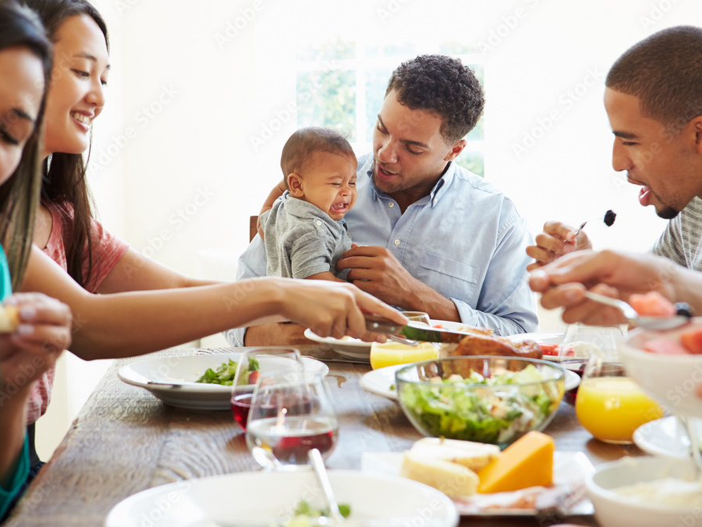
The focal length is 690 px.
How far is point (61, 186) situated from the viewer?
1611mm

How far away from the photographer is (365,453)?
0.87 metres

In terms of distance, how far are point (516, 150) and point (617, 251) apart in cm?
341

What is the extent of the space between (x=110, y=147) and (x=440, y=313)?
2627mm

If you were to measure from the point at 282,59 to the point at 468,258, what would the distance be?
2.58 meters

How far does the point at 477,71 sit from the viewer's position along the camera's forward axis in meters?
4.47

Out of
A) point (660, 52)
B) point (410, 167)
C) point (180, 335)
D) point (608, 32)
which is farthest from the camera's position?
point (608, 32)

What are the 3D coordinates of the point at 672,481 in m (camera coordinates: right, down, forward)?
(0.31, 0.21, 0.67)

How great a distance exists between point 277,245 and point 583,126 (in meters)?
2.84

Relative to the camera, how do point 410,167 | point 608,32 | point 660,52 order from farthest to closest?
point 608,32
point 410,167
point 660,52

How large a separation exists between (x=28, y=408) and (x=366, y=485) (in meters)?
0.87

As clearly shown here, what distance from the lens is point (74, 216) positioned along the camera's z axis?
161 cm

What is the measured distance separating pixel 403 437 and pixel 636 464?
37cm

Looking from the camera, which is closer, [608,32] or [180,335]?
[180,335]

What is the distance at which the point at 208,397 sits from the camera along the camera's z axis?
1.09 meters

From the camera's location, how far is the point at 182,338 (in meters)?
1.25

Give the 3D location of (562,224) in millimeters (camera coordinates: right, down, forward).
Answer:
(531, -97, 1738)

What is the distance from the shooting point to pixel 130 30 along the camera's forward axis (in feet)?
13.5

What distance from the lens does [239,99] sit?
4.23 meters

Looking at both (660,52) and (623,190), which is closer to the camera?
(660,52)

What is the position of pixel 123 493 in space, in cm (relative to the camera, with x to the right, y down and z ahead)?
(-26, 26, 79)

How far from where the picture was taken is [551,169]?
4.32 metres

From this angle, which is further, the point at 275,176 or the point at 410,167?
the point at 275,176
